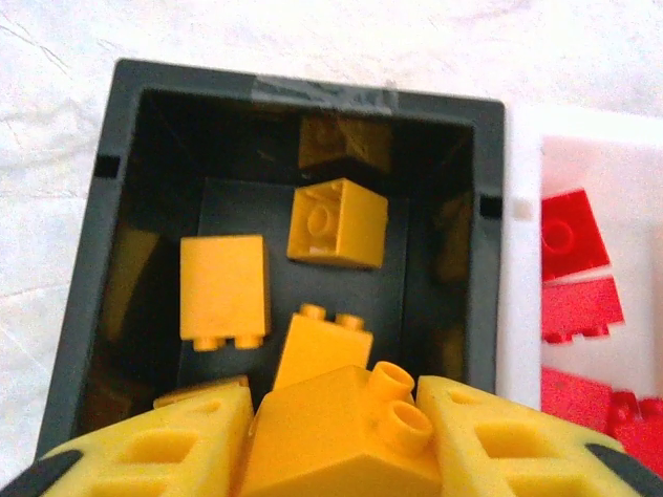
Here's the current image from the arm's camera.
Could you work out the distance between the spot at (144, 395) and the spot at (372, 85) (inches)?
about 6.9 inches
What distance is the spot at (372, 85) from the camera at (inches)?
about 8.4 inches
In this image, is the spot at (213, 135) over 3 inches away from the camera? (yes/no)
yes
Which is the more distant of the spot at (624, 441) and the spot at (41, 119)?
the spot at (41, 119)
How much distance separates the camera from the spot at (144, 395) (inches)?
about 5.7 inches
